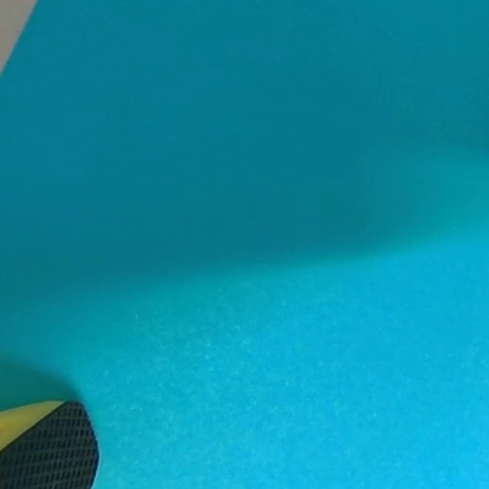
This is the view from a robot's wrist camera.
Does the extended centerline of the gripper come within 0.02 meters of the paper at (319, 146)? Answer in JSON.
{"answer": false}

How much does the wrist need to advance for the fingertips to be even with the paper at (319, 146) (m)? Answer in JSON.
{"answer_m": 0.024}

